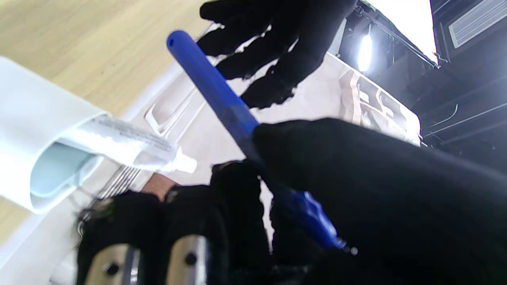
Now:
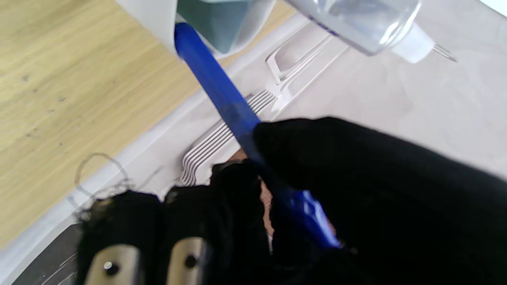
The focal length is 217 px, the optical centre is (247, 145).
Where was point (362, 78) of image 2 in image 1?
hidden
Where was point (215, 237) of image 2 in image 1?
on the gripper
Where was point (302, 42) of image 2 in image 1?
[174, 94]
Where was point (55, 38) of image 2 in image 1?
out of view
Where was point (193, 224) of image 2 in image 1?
on the gripper
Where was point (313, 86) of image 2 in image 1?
[191, 130]
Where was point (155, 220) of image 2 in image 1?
on the gripper
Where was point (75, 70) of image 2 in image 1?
out of view
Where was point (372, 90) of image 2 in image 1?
hidden
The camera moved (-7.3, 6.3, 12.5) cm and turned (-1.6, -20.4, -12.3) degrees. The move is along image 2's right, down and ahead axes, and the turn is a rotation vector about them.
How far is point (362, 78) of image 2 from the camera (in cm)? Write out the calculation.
Match in image 1: hidden, so can't triangulate
Depth by eye ≈ 52.1 cm
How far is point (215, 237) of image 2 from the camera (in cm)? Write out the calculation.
Match in image 1: it moves with the camera, so can't triangulate
Depth by eye ≈ 7.4 cm
